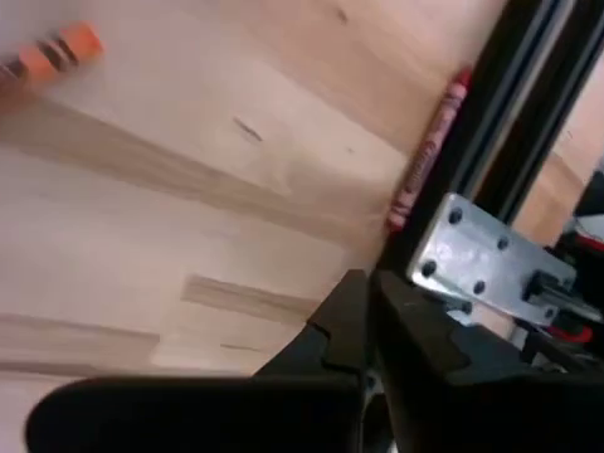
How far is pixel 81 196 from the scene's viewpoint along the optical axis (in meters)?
0.142

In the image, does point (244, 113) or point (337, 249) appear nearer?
point (244, 113)

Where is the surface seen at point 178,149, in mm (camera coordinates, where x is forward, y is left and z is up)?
(151, 44, 28)

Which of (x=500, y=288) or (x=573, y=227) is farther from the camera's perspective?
(x=573, y=227)

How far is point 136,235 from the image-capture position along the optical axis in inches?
6.12

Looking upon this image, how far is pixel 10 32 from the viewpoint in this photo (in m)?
0.119

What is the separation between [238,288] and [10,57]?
11.2 centimetres

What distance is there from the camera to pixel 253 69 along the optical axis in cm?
15.4

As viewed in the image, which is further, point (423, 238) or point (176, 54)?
point (423, 238)

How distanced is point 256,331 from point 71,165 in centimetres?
10.6

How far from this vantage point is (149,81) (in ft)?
0.457

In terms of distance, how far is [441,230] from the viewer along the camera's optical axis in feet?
0.668

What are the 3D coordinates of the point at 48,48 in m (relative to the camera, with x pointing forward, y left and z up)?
(0.122, 0.072, 0.051)

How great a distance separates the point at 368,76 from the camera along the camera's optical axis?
0.584ft

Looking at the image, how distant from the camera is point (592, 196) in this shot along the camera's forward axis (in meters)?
1.971

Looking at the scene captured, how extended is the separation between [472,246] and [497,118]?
2.73 inches

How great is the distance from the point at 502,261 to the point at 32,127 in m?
0.240

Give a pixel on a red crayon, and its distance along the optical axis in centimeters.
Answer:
[429, 139], 20.5 centimeters
